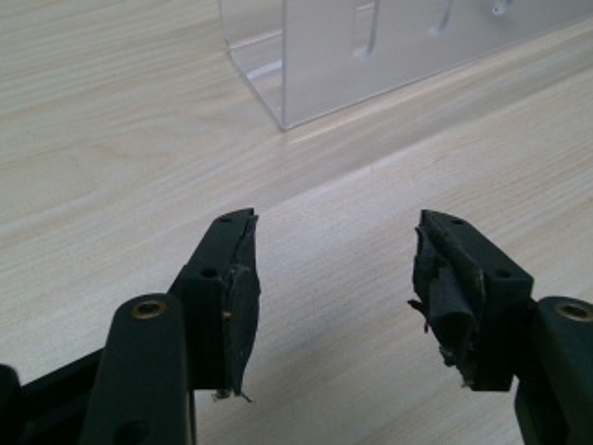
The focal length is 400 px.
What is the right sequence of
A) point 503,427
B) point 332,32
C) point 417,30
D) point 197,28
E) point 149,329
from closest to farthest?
point 149,329 → point 503,427 → point 332,32 → point 417,30 → point 197,28

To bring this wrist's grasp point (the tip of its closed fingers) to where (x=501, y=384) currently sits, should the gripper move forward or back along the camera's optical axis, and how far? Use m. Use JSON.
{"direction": "back", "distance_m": 0.039}

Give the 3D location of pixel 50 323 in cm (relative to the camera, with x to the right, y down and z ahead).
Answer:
(-8.5, 3.5, 13.9)

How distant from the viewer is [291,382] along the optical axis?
0.13 meters

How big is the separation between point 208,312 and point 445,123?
0.16 metres

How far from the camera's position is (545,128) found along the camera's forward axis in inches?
7.59

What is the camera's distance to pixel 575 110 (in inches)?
7.87

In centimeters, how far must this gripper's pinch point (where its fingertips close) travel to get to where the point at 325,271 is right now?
4.0

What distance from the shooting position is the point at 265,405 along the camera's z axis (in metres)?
0.13

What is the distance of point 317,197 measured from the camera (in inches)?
6.63

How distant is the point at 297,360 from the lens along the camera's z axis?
135 mm

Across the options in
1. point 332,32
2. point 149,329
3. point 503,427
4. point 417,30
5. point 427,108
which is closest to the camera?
point 149,329

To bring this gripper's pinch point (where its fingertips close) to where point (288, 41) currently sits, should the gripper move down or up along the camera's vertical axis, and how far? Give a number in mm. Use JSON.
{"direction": "up", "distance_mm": 72}

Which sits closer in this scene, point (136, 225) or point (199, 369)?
point (199, 369)

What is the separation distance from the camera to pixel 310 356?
0.14 metres

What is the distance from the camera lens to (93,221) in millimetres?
160

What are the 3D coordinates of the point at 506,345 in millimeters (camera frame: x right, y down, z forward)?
(38, 22, 72)

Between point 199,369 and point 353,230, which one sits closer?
point 199,369

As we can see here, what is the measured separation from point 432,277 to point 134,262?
11.1 cm

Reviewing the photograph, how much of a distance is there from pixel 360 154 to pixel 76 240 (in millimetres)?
122

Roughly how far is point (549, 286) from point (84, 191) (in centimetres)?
18.8

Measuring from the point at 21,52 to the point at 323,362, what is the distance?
8.60 inches

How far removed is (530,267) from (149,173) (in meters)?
0.16

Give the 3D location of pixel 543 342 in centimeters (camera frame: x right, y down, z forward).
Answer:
(3.9, 1.9, 6.1)

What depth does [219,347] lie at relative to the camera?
7.6 centimetres

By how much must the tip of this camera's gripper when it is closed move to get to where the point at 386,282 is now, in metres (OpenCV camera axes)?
(0.022, 0.015, 0.036)

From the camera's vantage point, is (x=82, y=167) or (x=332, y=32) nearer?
(x=332, y=32)
